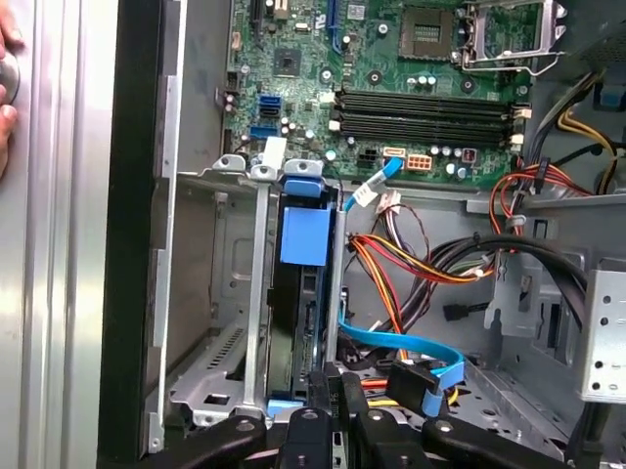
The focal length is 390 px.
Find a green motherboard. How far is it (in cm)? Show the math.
Location: (362, 82)
Edge pixels: (227, 80), (528, 97)
Span in the image = sqrt((528 - 227)^2 + (97 - 80)^2) = 301 px
Real span ≈ 24.1 cm
Depth = focal length * real span / span in the image = 390 * 24.1 / 301 = 31.2 cm
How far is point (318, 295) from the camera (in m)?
0.187
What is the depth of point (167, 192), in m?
0.172
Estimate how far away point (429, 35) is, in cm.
30.6
